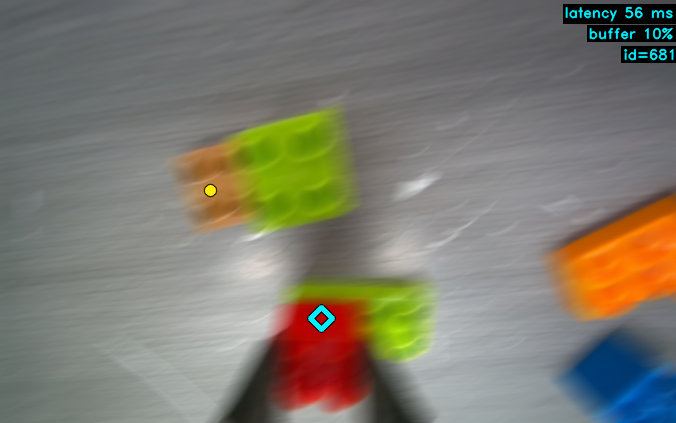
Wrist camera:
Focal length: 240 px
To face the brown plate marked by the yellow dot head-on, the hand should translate 2 inches left and 2 inches up.
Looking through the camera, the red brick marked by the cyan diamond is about 4 inches away.
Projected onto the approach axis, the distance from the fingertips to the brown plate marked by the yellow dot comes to 1 inch.
